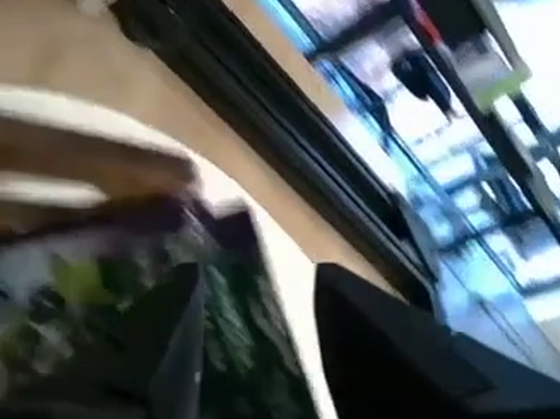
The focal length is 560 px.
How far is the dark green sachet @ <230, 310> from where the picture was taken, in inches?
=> 5.1
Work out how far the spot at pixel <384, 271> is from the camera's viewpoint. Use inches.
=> 16.3
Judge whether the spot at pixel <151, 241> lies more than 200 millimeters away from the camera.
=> no
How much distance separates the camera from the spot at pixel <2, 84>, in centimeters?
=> 18.7
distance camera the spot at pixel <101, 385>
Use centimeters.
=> 5.9
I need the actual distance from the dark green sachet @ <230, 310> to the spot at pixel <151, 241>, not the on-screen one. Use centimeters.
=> 2.4
